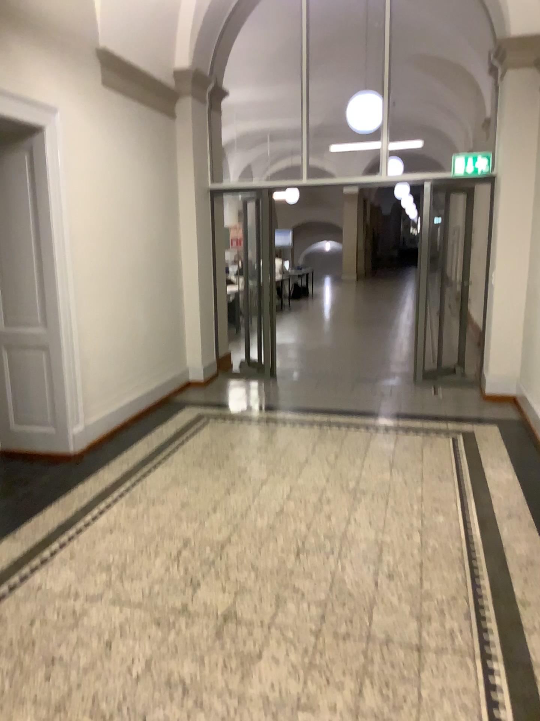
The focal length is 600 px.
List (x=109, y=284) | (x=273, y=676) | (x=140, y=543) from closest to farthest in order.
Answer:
1. (x=273, y=676)
2. (x=140, y=543)
3. (x=109, y=284)

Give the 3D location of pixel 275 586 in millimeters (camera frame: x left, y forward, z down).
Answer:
(-30, 2684, 1049)

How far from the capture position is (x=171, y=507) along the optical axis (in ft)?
11.4

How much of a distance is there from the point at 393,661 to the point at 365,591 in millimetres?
444

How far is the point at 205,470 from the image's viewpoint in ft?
13.1

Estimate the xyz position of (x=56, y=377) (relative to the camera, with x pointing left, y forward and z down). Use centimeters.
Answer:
(154, 431, 18)

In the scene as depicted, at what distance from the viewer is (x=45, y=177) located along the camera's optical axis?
4090 millimetres

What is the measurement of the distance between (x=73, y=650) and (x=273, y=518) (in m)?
1.32

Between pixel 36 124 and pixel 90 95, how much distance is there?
0.74 metres

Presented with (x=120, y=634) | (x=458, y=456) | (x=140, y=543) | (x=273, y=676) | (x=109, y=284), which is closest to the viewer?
(x=273, y=676)

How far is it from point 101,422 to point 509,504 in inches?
120

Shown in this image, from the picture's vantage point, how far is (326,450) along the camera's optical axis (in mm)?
4312

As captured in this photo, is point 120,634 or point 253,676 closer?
point 253,676

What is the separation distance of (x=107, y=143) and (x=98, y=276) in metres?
1.08

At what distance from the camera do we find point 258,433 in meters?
4.67

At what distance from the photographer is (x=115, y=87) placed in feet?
16.1

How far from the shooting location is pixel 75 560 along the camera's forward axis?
2906 millimetres

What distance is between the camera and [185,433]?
472 cm

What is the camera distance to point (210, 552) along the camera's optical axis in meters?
2.98

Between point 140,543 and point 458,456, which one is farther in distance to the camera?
point 458,456

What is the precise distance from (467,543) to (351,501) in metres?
0.72

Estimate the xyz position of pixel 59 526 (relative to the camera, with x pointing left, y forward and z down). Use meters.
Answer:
(1.14, 3.24, 0.95)
